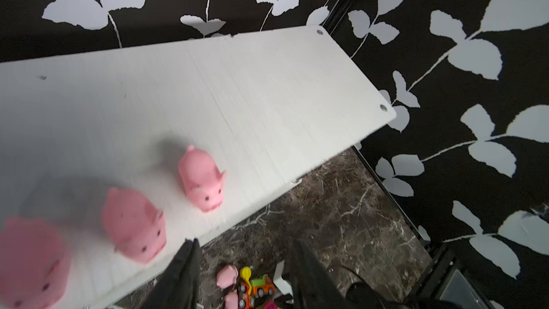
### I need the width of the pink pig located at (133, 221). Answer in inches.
1.6 inches

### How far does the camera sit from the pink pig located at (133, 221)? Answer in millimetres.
137 millimetres

